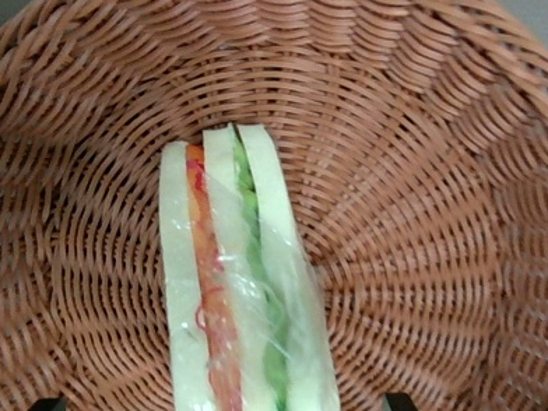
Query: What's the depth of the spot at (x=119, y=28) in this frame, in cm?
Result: 21.3 centimetres
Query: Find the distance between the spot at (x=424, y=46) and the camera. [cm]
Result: 20.8 centimetres
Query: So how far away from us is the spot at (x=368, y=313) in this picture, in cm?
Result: 24.9 centimetres
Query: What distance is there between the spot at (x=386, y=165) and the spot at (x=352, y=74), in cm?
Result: 4.2 centimetres
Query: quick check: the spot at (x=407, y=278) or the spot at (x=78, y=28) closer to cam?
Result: the spot at (x=78, y=28)
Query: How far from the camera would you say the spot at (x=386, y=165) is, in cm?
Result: 23.9 centimetres
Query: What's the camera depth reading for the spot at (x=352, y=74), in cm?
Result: 23.6 centimetres
